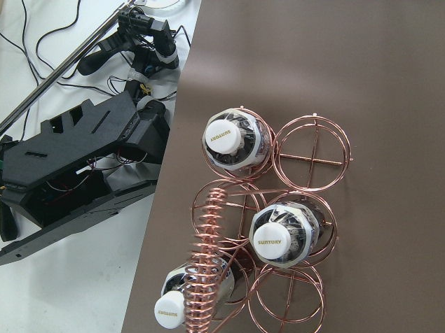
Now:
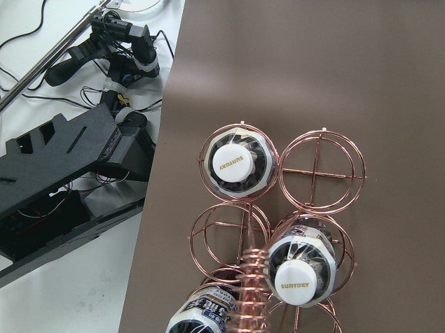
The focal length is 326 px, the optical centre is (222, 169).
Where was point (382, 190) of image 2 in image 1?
[377, 178]
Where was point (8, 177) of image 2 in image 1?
[40, 152]
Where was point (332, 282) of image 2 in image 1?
[307, 246]
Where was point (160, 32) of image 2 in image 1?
[181, 27]
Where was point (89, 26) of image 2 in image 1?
[117, 21]
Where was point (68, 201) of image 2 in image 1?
[91, 177]
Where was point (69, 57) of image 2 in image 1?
[99, 49]
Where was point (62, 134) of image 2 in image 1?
[88, 117]
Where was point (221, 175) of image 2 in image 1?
[212, 147]
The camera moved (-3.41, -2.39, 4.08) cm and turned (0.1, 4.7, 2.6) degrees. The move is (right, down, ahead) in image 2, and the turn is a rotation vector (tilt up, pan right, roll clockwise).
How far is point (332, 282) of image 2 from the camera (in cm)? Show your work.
Match in image 1: (307, 246)
Lens distortion: small
Corrected for the turn = (307, 246) rotated by (-0.1, -4.7, -2.6) degrees = (282, 242)
Parallax in x = 282 - 332 = -50 px
Pixels from centre = 282 - 222 = 60 px
Depth = (focal length · move right - pixels from centre · move ahead) / parallax = (326 · (-3.41) - 60 · 4.08) / (-50) = (-1111.66 - 244.8) / (-50) = -1356.46 / (-50) = 27.1 cm
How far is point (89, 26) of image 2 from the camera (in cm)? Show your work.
Match in image 1: (117, 21)
Lens distortion: small
Corrected for the turn = (117, 21) rotated by (-0.1, -4.7, -2.6) degrees = (80, 23)
Parallax in x = 80 - 89 = -9 px, too small to triangulate
Estimated depth ≈ 62.6 cm
